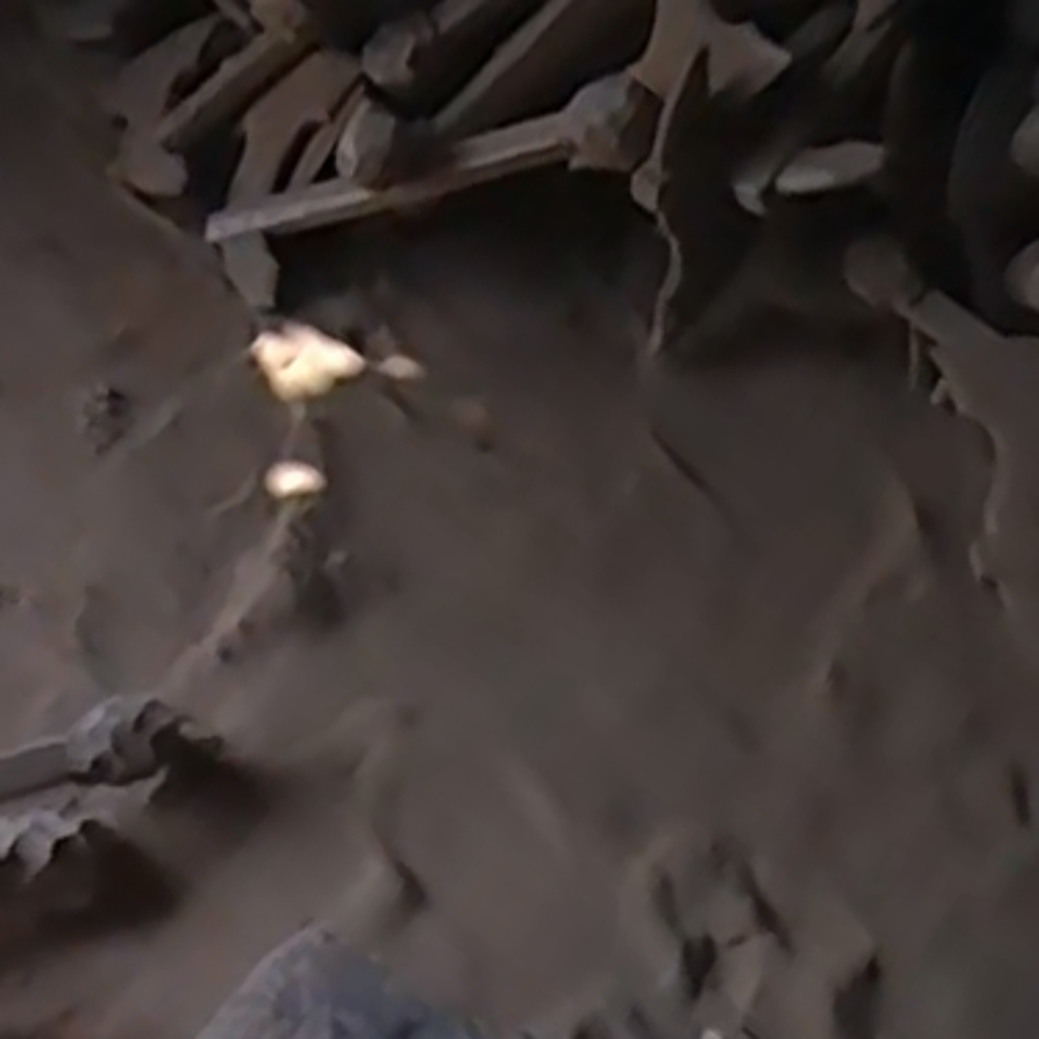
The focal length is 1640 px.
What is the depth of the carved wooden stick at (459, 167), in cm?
124.0
